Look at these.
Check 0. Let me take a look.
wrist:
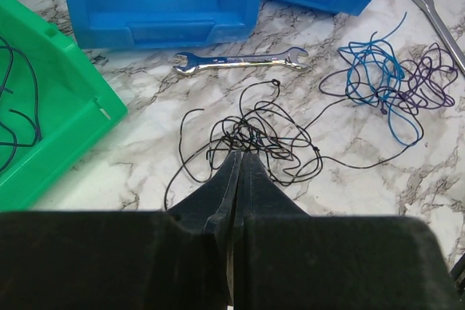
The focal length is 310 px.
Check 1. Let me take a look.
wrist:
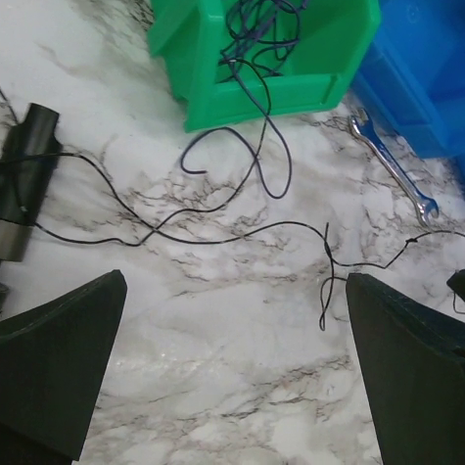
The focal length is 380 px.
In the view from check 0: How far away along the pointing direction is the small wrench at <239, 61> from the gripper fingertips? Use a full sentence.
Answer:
The gripper's remaining advance to be level with the small wrench at <239, 61> is 17.8 centimetres.
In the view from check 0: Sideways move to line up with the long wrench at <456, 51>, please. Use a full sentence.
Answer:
Measured left/right from the fingertips, the long wrench at <456, 51> sits 28.6 centimetres right.
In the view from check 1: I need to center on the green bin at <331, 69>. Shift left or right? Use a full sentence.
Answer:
The green bin at <331, 69> is positioned to the gripper's right.
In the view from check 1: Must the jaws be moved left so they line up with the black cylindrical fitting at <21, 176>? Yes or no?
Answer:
yes
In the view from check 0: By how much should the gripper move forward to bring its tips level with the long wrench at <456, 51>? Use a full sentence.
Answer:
The forward offset of the long wrench at <456, 51> from the gripper's fingertips along the gripper's pointing direction is 27.4 centimetres.
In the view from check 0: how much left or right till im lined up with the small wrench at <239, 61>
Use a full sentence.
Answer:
The off-center distance of the small wrench at <239, 61> from the gripper centerline is 1.3 centimetres left.
